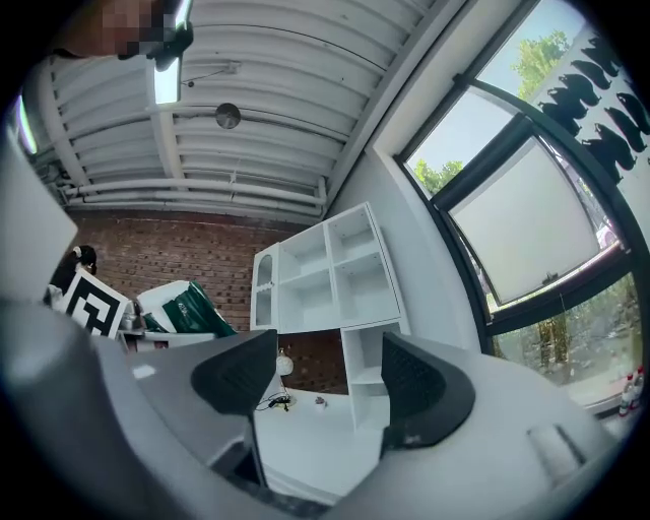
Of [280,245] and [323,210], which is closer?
[280,245]

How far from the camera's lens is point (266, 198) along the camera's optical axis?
1498mm

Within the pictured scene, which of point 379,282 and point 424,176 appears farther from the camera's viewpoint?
point 424,176

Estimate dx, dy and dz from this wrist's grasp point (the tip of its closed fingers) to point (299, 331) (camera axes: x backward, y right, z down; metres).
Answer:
(-0.673, -0.138, 0.349)

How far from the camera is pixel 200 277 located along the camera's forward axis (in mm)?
1179

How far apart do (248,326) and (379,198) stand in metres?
1.477

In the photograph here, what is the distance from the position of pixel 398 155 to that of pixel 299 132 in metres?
0.967

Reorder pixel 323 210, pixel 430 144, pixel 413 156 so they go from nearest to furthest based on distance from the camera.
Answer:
pixel 430 144 < pixel 413 156 < pixel 323 210

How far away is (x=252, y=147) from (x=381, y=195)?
134.1 cm

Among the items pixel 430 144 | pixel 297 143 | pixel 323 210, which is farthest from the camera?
pixel 323 210

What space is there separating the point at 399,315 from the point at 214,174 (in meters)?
2.166

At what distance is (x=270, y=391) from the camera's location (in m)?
0.870

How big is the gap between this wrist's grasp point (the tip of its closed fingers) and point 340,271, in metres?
0.767

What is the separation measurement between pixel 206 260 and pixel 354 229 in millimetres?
1389

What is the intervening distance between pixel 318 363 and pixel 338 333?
1.131 ft

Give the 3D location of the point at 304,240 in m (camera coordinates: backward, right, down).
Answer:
(-1.081, -0.154, -0.125)

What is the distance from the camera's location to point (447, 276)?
0.622 meters

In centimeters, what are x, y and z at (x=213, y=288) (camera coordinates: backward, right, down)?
(-118.8, -100.8, 28.2)

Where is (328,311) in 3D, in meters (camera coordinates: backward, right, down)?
(-0.994, 0.019, 0.360)

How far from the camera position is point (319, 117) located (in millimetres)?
1100

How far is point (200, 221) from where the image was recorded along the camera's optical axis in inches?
55.26

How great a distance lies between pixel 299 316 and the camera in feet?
3.409

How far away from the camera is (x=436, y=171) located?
3.062 feet

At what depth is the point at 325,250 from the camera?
117.1 centimetres

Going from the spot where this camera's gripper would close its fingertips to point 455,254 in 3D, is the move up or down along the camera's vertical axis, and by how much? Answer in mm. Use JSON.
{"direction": "up", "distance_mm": 72}

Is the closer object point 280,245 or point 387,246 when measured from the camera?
point 387,246

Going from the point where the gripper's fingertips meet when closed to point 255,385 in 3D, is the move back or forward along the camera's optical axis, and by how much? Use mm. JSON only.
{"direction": "back", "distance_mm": 43}
